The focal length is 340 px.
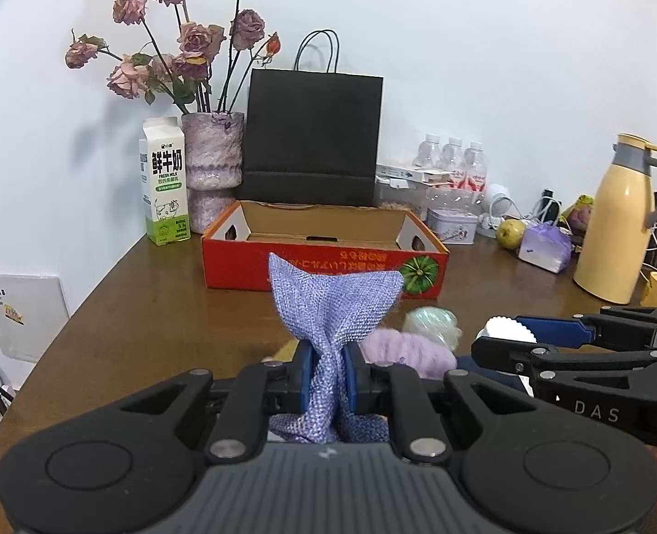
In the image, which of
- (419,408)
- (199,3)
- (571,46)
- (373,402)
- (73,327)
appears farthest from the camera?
(571,46)

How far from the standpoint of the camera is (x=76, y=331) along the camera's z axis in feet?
1.045

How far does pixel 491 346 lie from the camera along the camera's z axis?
0.172m

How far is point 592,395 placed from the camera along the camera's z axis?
9.4cm

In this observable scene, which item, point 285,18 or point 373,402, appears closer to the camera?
point 373,402

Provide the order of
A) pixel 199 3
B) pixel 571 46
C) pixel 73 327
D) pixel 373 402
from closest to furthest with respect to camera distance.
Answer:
pixel 373 402
pixel 73 327
pixel 199 3
pixel 571 46

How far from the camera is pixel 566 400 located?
4.14 inches

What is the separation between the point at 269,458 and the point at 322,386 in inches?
2.77

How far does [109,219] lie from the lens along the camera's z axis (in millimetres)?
703

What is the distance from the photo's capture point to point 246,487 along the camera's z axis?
48mm

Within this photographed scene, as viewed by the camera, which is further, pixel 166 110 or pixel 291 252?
pixel 166 110

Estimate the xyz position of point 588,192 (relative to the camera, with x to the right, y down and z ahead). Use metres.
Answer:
(0.850, -0.243, 0.859)

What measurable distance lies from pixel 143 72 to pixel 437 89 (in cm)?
62.6

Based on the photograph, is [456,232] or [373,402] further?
[456,232]

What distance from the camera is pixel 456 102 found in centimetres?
71.3

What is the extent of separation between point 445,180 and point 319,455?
69.1 centimetres

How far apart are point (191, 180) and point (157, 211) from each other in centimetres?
8.8

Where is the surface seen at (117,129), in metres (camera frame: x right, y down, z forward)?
(-0.482, -0.313, 0.626)

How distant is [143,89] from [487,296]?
2.138 ft

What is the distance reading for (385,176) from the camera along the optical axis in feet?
2.216

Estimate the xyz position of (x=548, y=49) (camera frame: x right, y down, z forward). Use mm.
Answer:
(622, -612, 664)

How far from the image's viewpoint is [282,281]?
185 millimetres

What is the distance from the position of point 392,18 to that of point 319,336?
0.768 metres
